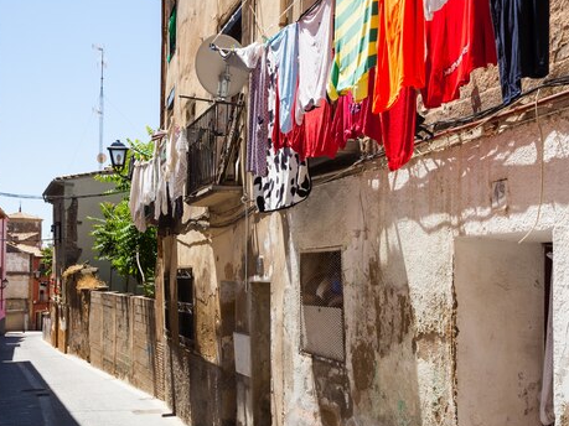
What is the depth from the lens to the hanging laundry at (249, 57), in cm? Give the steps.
Opposite edges: (233, 51), (264, 51)
Real size across the line of sight ≈ 32.1 cm
Size in pixels = 264 − 233 = 31 px
Focal length ≈ 760 px
Depth = focal length × real size ÷ size in pixels = 760 × 32.1 ÷ 31 = 787.0 cm
